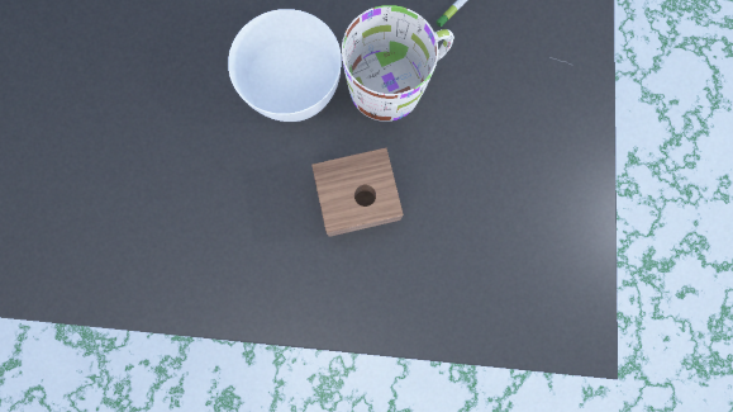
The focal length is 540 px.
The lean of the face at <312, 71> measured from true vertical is 90 deg.
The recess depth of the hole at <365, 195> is 3.9 cm.
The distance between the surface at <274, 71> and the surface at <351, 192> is 18.6 cm.
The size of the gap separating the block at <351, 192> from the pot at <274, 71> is 5.6 cm.
